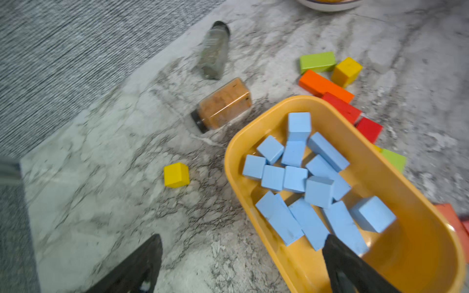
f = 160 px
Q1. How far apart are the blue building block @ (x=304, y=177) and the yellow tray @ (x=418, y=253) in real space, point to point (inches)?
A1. 5.4 inches

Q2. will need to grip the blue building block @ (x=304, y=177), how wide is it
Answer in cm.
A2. 2.8 centimeters

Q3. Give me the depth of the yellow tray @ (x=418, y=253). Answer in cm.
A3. 18.1 centimeters

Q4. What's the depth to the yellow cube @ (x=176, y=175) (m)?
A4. 0.259 meters

